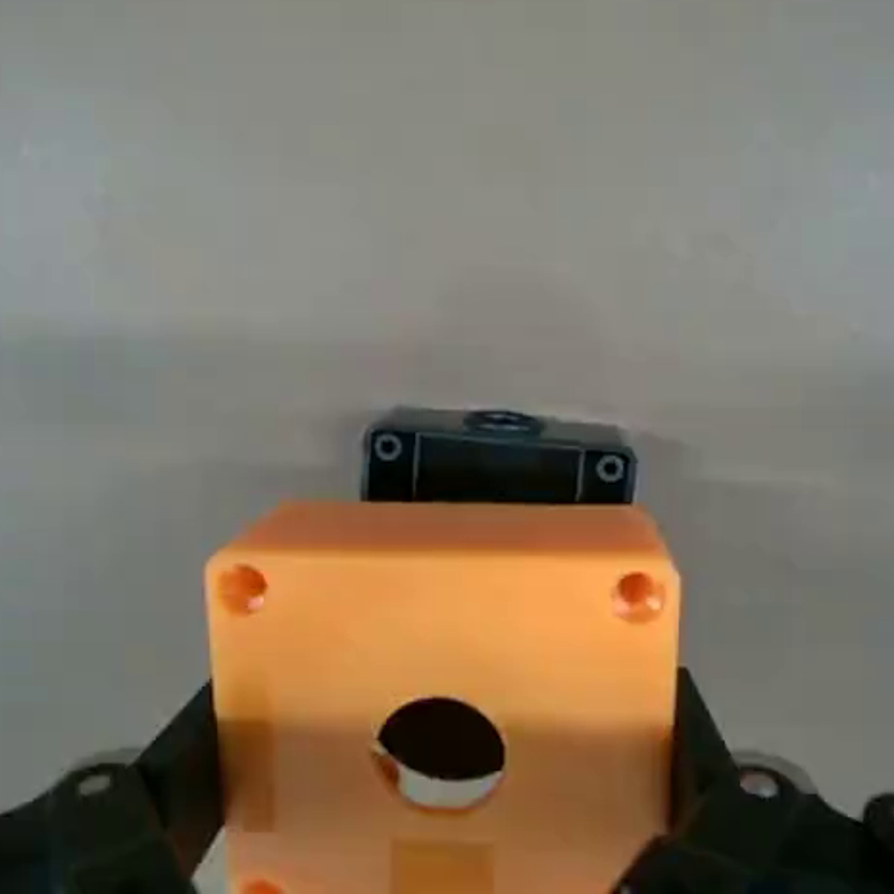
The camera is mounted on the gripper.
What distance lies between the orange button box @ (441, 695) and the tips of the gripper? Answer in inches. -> 1.5 inches
